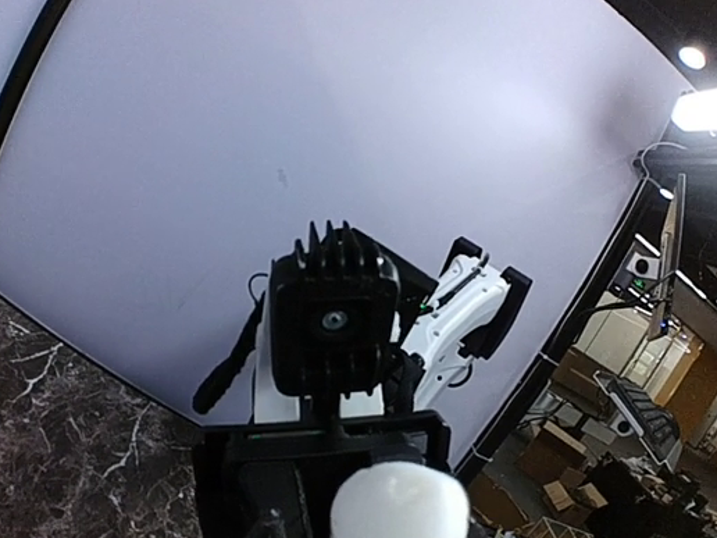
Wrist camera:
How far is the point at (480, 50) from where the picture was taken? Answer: 65.8 cm
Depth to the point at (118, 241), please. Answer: 69.7 cm
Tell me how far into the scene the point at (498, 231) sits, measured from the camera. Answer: 70.8 cm
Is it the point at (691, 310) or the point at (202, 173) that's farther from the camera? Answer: the point at (691, 310)
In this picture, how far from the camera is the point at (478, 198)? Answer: 69.8 cm
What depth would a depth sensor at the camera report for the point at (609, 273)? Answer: 71.4 cm
